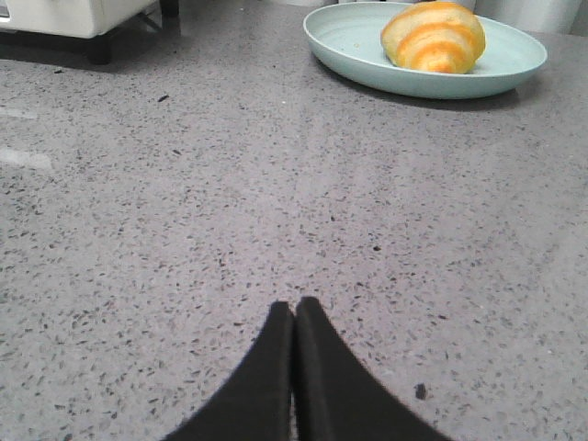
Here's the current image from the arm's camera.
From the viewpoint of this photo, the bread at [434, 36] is 13.6 inches away.
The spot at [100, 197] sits 8.7 inches from the camera.
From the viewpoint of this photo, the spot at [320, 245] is 8.0 inches away.
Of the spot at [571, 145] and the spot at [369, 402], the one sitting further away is the spot at [571, 145].
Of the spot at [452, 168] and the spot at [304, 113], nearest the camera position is the spot at [452, 168].
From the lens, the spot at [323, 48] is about 13.6 inches away.
